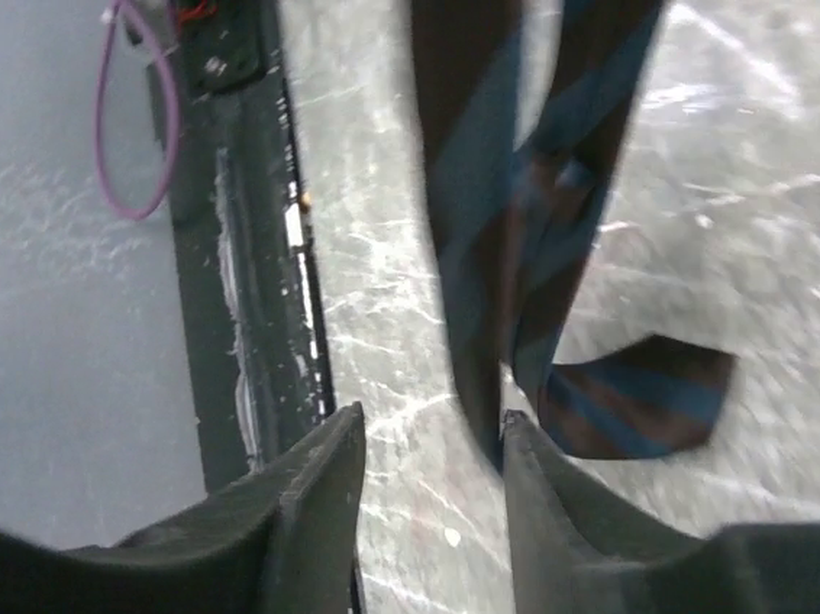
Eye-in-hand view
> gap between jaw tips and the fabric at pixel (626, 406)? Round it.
24cm
